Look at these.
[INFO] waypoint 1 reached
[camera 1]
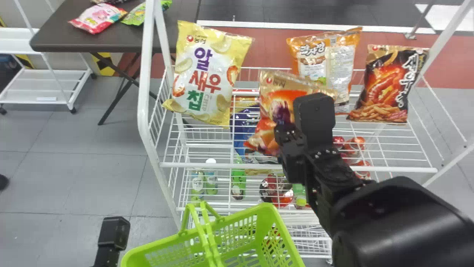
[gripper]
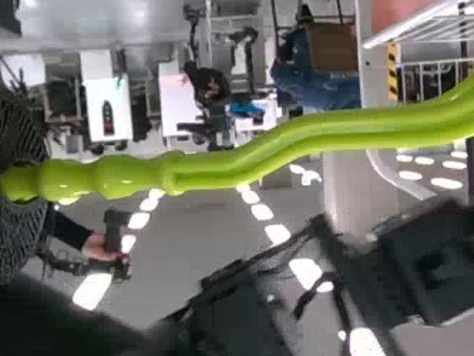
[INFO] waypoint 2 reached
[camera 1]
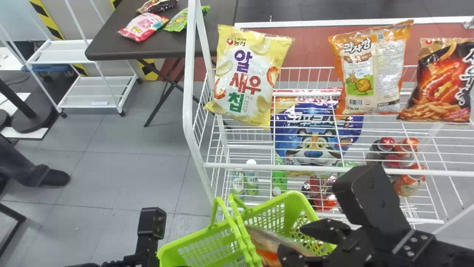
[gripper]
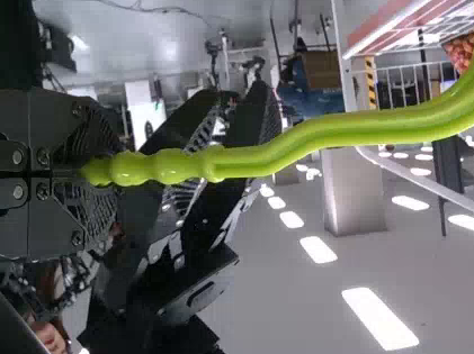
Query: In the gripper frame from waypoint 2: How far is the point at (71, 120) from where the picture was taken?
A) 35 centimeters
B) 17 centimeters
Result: B
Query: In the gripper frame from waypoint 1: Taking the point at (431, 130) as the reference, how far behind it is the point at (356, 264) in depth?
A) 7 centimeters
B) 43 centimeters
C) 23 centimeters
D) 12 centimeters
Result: D
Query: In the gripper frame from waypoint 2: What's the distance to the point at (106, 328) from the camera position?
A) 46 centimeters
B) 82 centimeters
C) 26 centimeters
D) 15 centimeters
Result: C
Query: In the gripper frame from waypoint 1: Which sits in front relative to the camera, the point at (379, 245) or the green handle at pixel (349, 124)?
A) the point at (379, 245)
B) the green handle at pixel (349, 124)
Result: B
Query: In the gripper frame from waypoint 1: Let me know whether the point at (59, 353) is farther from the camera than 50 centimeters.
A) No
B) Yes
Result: A
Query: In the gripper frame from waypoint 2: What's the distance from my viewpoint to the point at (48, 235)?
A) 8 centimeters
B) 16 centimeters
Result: B
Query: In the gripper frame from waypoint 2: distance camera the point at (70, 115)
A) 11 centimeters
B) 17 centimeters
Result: B
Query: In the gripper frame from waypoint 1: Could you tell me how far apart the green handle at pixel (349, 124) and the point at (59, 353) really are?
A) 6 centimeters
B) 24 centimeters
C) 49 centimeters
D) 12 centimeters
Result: B
